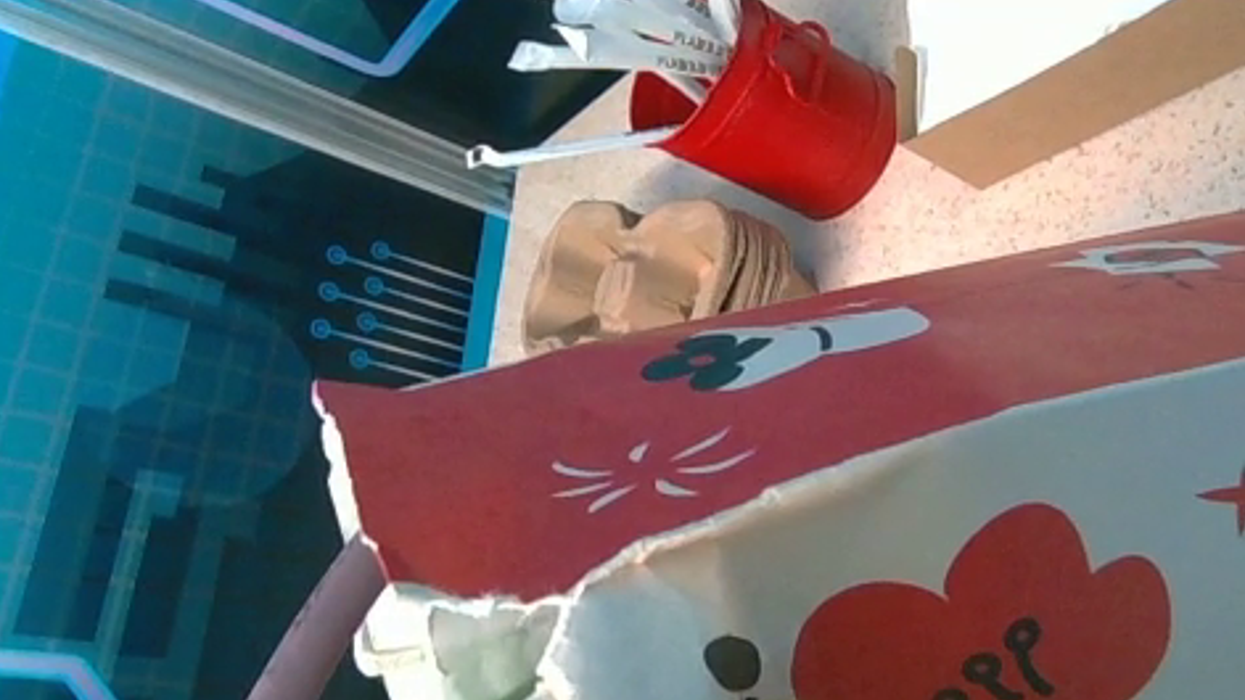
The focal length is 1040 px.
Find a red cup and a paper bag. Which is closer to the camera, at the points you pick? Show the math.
Red cup: pixel (794, 122), depth ≈ 52.8 cm
Paper bag: pixel (1169, 526), depth ≈ 11.0 cm
Comparison: 11.0 < 52.8
Answer: paper bag
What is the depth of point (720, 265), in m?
0.515
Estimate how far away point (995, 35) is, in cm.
45.7
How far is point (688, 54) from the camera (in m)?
0.478
